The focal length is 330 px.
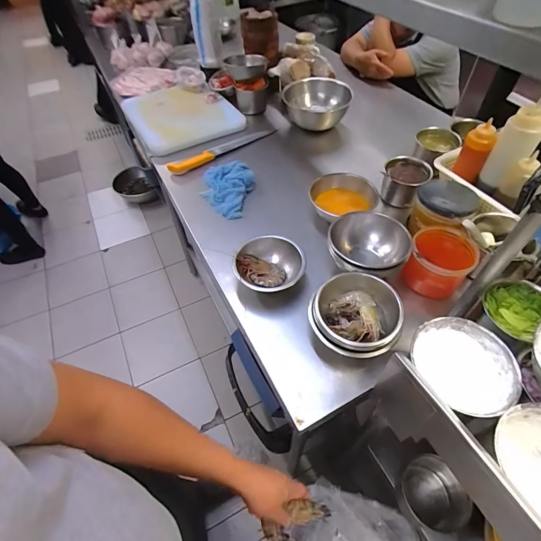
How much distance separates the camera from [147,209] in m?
2.011

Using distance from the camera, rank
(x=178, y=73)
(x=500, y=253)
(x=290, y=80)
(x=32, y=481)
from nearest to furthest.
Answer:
1. (x=32, y=481)
2. (x=500, y=253)
3. (x=290, y=80)
4. (x=178, y=73)

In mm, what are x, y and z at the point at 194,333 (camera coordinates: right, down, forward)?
(-362, 302, 1577)

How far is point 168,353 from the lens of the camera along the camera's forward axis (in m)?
1.523

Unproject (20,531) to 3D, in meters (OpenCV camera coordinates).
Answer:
(-0.157, 0.165, 0.209)

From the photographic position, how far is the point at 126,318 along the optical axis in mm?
1624

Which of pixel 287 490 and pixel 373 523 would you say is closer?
pixel 287 490

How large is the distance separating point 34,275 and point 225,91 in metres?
1.413

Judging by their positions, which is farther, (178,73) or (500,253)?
(178,73)

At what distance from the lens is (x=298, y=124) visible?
1102 mm

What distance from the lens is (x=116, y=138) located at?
90.22 inches

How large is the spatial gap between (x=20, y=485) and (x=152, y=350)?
1.383 meters

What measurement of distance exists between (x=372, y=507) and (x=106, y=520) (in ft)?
2.298

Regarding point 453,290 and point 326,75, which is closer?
point 453,290

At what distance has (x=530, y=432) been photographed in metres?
0.513

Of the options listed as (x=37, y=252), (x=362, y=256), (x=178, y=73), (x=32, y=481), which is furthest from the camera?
(x=37, y=252)

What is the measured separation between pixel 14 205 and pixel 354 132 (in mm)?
1882

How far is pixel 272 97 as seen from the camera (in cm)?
119.6

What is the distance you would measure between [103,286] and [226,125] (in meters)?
1.109

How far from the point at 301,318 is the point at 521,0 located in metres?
0.556

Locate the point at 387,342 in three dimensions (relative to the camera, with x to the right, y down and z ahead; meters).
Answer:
(0.203, 0.125, 0.577)

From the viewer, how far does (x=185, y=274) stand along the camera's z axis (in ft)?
5.756

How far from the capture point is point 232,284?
0.752 meters
